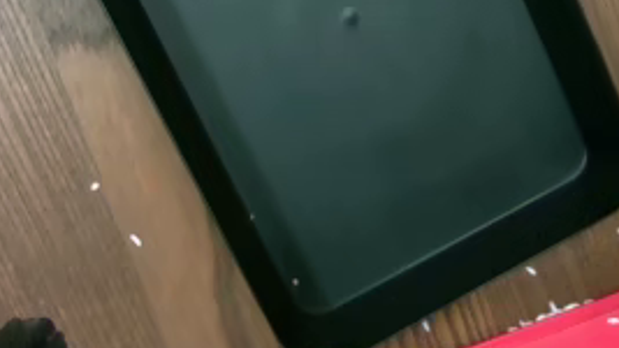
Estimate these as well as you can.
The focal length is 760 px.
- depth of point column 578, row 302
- That's 38.5cm.
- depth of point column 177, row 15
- That's 34.8cm.
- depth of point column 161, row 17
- That's 34.8cm.
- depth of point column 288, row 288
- That's 37.2cm.
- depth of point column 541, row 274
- That's 38.1cm.
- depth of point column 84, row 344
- That's 37.2cm.
